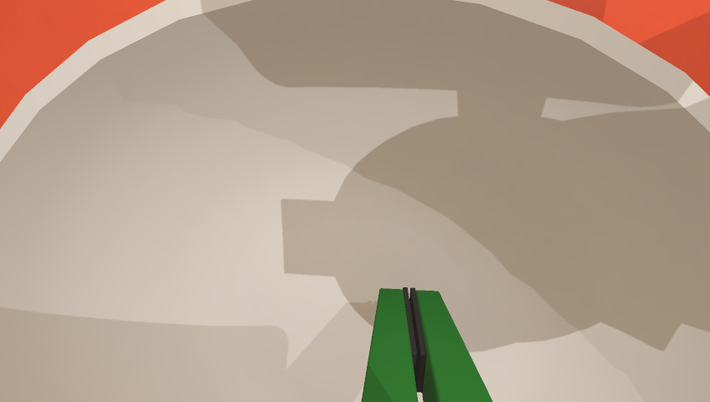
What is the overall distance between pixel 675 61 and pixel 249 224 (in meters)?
0.115

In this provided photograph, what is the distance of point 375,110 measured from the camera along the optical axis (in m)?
0.081

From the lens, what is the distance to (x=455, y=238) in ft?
0.331

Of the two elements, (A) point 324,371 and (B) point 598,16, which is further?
(A) point 324,371

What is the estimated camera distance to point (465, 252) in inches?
4.02

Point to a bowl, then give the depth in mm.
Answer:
(344, 182), 99 mm

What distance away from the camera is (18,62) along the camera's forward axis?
0.101 m

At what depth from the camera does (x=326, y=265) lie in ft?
0.352

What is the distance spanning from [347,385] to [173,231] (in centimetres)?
7.3

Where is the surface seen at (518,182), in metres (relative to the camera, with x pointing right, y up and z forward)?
(0.038, 0.004, 0.085)

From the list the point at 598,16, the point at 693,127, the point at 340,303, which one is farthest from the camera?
the point at 340,303

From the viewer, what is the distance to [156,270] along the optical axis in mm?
102

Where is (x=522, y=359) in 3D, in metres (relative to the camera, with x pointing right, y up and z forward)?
(0.050, -0.047, 0.109)

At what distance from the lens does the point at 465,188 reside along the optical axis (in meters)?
0.093

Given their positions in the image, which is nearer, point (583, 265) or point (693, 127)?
point (693, 127)

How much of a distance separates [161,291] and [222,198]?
0.035 metres

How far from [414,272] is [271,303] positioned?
0.045m

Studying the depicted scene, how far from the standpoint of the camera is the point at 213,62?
0.066m
